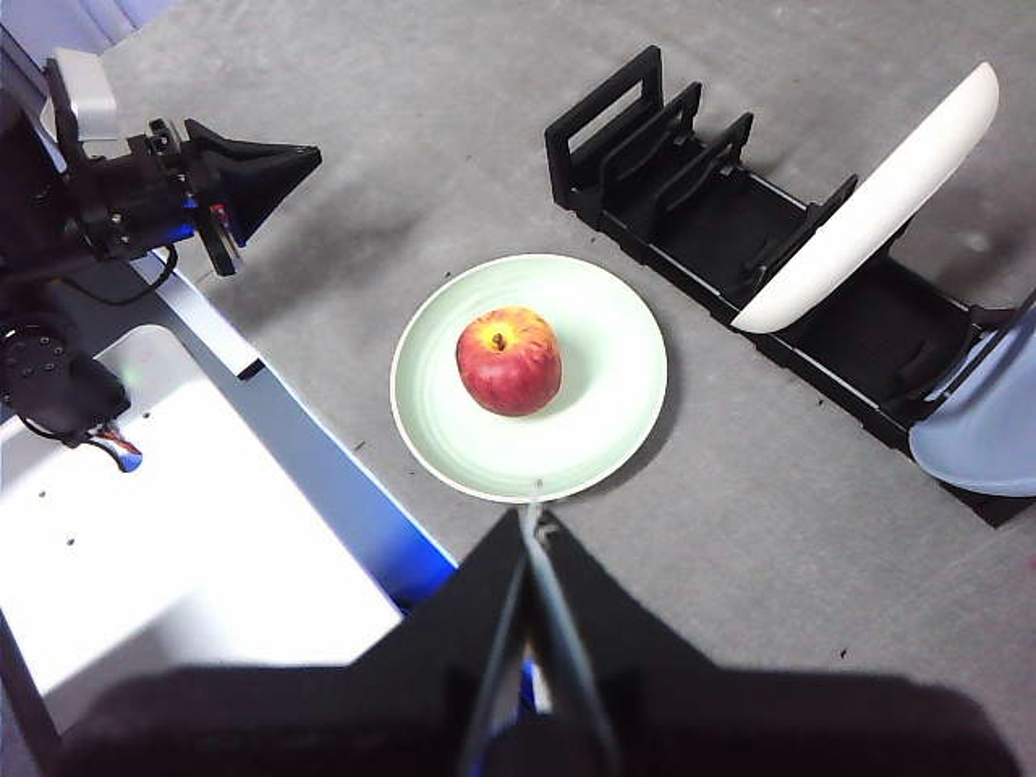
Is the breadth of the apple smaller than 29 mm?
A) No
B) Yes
A)
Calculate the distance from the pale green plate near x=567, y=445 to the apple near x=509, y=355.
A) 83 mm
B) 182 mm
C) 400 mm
A)
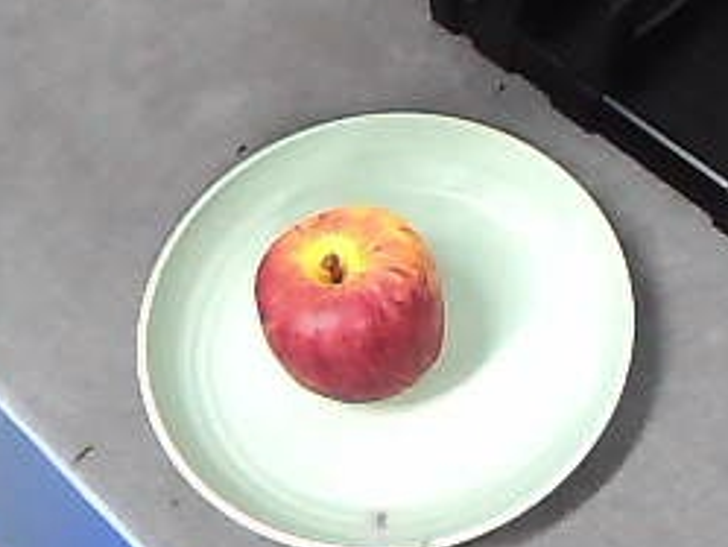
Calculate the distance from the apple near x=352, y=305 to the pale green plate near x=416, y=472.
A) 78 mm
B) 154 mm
A)
